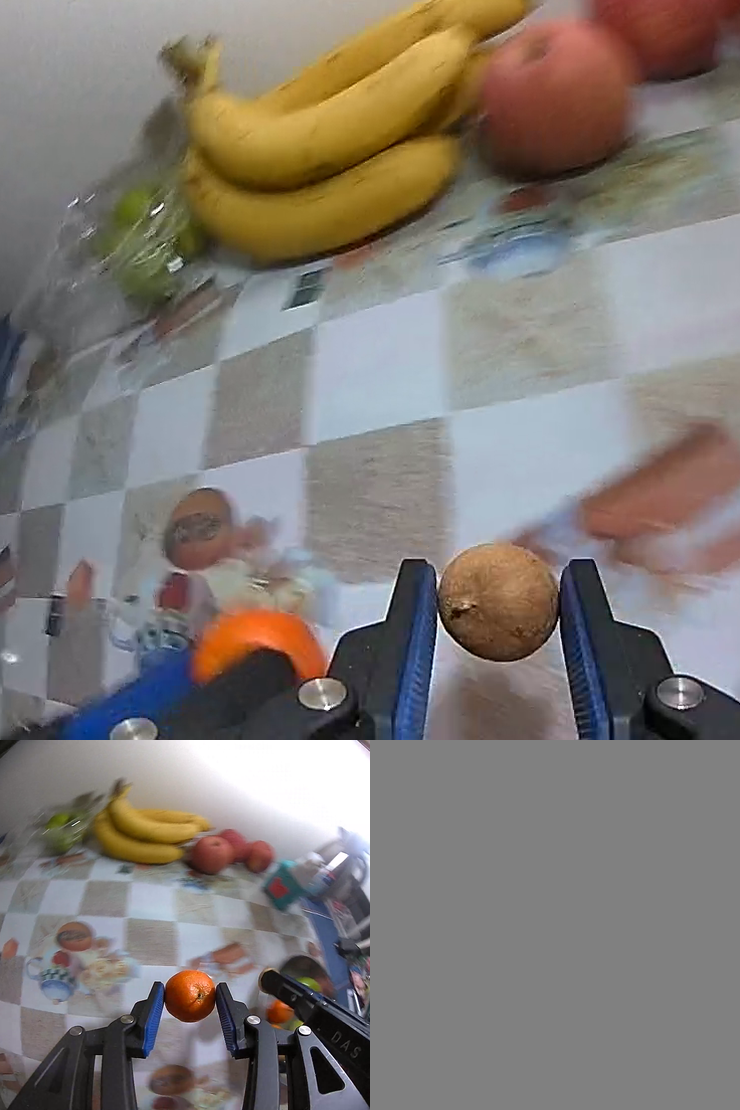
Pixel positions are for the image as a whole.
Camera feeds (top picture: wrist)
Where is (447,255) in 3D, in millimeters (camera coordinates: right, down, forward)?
(34, -51, 272)

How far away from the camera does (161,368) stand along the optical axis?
35.7 centimetres

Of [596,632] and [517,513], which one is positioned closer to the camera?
[596,632]

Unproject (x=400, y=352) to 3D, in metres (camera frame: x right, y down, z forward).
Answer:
(0.013, -0.007, 0.258)

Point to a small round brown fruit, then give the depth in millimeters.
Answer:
(499, 601), 109 millimeters

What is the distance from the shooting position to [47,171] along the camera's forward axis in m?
0.477

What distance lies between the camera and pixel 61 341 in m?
0.482

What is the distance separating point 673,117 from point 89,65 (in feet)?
1.320

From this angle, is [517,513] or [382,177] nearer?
[517,513]

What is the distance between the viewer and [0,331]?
2.027 feet

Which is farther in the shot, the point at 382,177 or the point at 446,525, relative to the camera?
the point at 382,177

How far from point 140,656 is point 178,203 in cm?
25.4

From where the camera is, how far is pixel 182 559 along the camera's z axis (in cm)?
27.4

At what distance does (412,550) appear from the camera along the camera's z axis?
21.2 cm

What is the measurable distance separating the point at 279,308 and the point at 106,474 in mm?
145

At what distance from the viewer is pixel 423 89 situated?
0.866 feet

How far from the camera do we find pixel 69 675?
28.5 cm

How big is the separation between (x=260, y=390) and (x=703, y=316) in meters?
0.199
